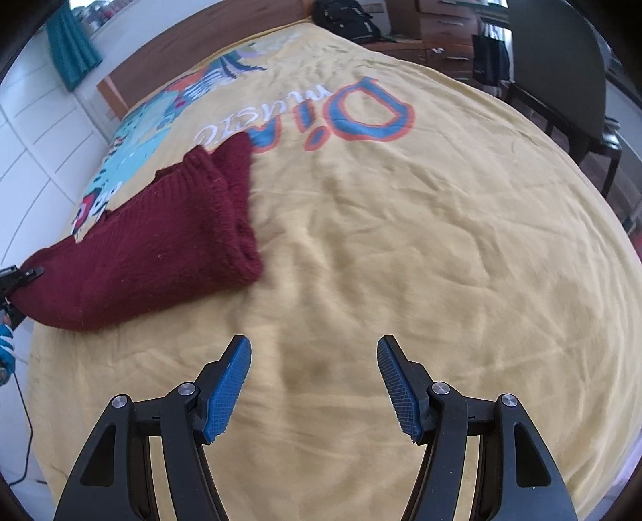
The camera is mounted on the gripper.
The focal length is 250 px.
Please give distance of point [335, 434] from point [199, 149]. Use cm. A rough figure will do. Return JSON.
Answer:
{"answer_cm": 33}
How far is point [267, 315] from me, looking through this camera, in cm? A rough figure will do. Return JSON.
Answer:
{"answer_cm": 17}
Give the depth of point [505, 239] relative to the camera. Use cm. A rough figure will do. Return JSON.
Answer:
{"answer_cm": 14}
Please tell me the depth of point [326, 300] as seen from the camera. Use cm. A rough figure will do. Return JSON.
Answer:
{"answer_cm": 16}
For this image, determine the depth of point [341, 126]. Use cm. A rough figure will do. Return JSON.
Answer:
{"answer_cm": 27}
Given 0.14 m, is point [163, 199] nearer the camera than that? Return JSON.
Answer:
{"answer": false}
